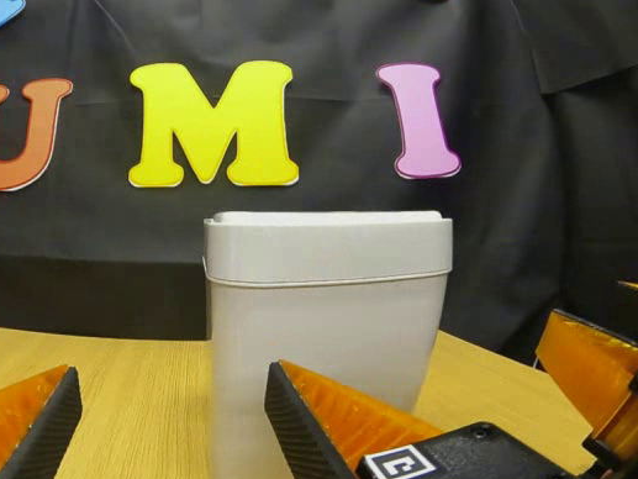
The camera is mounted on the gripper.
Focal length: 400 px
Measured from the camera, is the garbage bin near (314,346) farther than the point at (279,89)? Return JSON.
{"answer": false}
